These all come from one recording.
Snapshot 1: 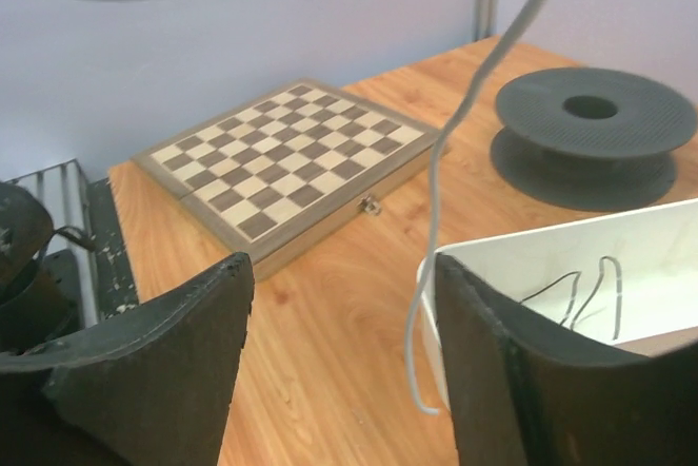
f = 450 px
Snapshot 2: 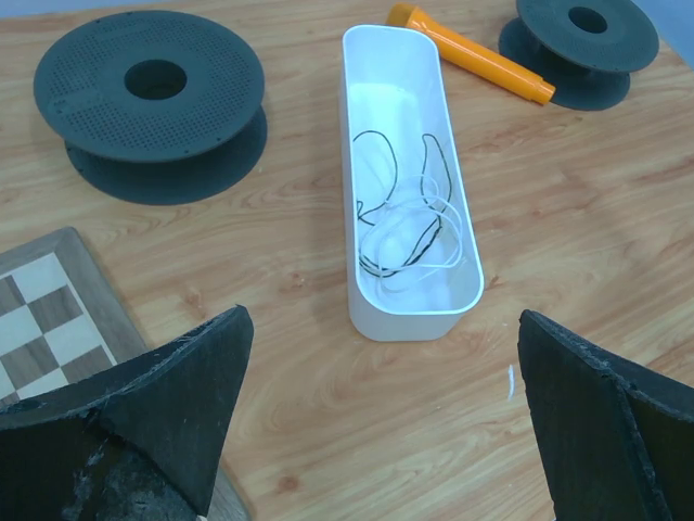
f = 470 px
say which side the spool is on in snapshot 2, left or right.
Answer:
left
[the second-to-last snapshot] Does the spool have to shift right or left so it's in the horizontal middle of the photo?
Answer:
left
